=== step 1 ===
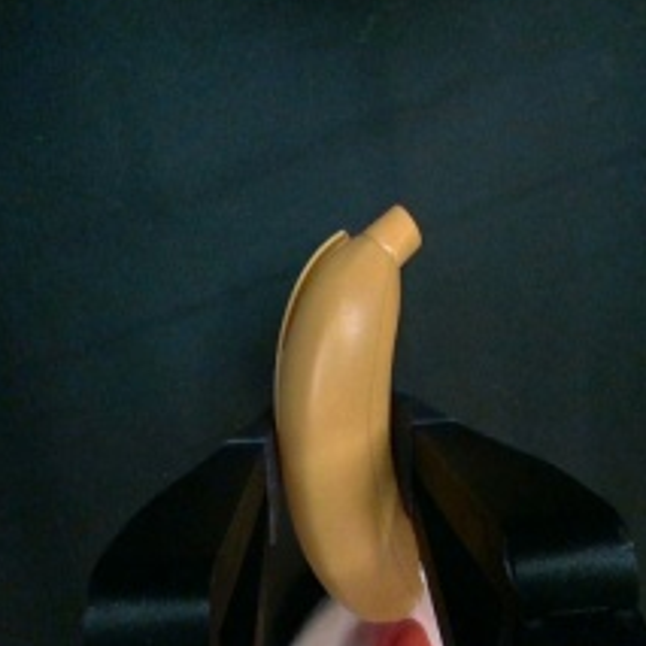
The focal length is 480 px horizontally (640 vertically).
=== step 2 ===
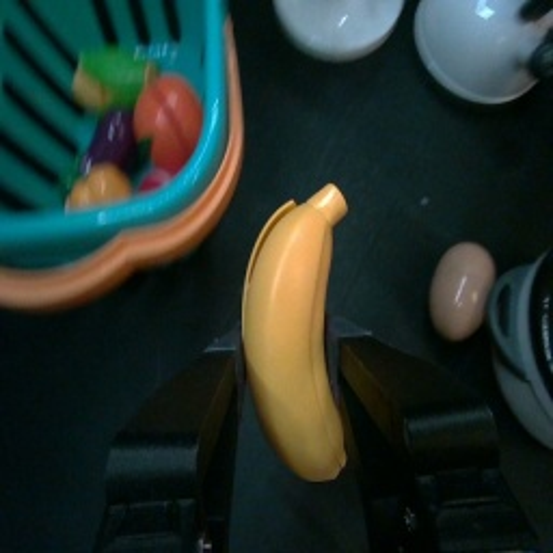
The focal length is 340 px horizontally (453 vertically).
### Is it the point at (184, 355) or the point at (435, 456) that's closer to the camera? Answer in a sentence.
Comparing the point at (184, 355) and the point at (435, 456), the smaller distance from the camera belongs to the point at (435, 456).

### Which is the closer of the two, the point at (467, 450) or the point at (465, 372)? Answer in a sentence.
Measured from the camera, the closer of the point at (467, 450) and the point at (465, 372) is the point at (467, 450).

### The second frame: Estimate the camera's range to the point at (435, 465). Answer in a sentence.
The camera is separated from the point at (435, 465) by 0.071 metres.

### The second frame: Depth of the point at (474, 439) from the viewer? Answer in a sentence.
The camera's distance to the point at (474, 439) comes out to 0.072 metres.

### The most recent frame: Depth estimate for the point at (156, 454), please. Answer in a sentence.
The estimated depth of the point at (156, 454) from the camera is 0.070 metres.

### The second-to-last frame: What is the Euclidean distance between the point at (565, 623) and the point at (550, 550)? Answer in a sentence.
The actual distance between the point at (565, 623) and the point at (550, 550) is close to 0.008 metres.

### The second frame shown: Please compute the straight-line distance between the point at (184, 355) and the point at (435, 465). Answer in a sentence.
The straight-line distance between the point at (184, 355) and the point at (435, 465) is 0.202 metres.

